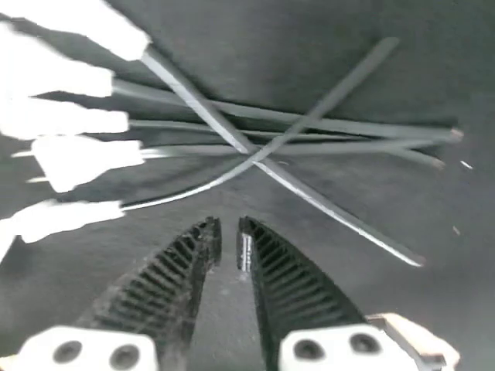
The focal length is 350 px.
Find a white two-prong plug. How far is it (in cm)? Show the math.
Pixel: (71, 161)
Edges: (39, 165), (144, 159)
Size in the image = sqrt((144 - 39)^2 + (165 - 159)^2) = 105 px
Physical size: about 4.4 cm
Distance = focal length * physical size / size in the image = 350 * 4.4 / 105 = 14.7 cm
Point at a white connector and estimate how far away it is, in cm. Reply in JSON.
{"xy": [90, 18], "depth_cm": 11.1}
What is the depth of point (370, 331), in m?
0.079
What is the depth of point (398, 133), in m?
0.137
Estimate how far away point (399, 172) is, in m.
0.152
